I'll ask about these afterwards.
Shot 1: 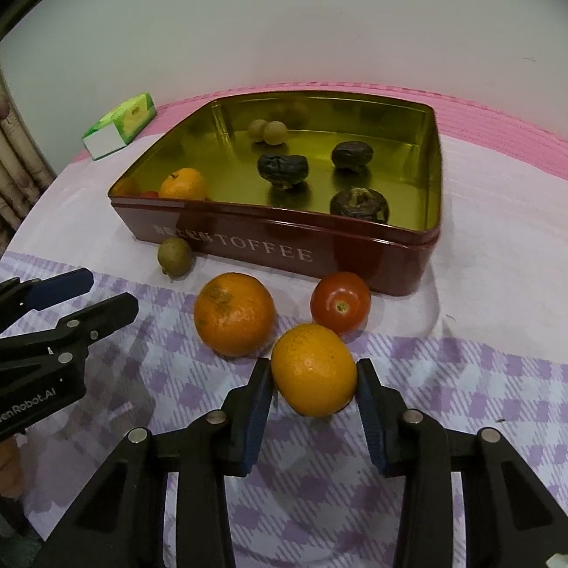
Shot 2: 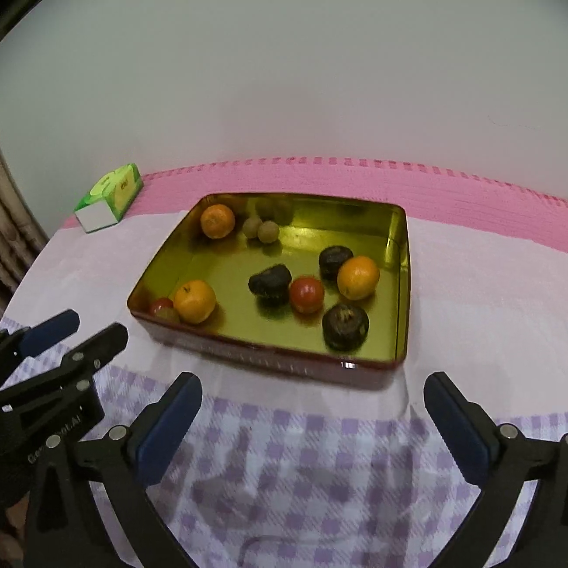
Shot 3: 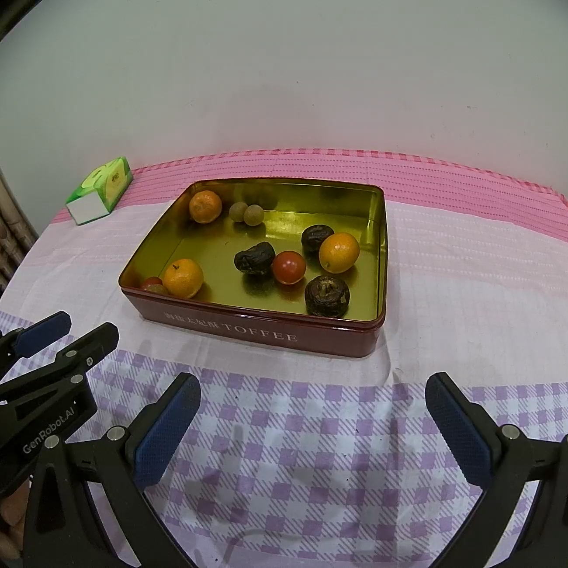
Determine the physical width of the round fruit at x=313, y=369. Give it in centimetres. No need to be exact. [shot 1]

About 3 cm across.

